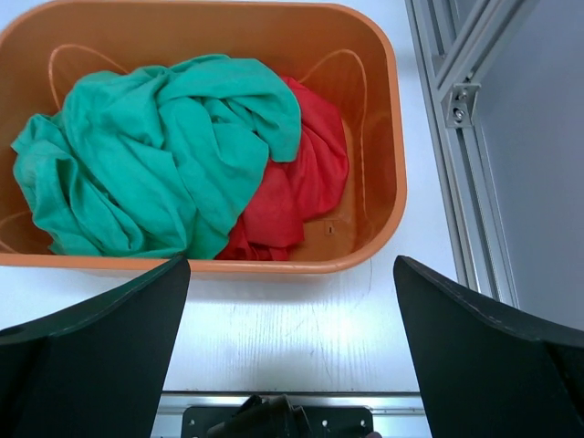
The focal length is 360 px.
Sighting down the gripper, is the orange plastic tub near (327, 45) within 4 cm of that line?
nope
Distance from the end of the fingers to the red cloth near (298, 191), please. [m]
0.244 m
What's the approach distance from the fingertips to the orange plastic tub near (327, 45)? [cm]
31.8 cm
